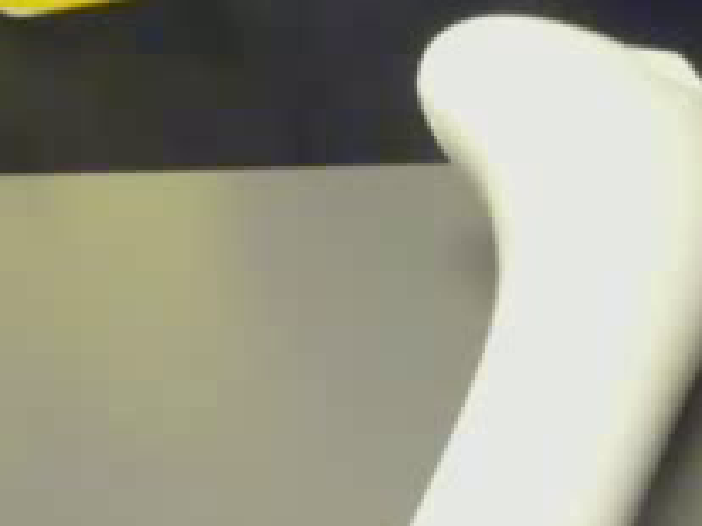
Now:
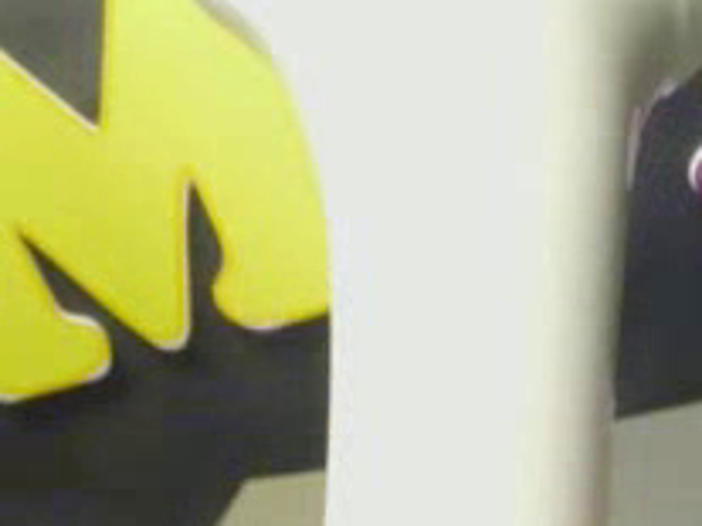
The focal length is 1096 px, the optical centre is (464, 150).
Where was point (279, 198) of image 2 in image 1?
out of view
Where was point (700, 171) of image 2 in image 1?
out of view
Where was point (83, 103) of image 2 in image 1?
out of view
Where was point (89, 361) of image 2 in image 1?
out of view
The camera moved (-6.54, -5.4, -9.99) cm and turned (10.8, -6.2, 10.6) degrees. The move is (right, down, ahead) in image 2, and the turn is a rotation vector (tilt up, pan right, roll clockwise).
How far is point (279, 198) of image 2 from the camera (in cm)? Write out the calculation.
In image 1: out of view, so can't triangulate
Depth by eye ≈ 67.9 cm
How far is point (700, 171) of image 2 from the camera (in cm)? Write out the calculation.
In image 1: out of view, so can't triangulate
Depth by eye ≈ 69.4 cm
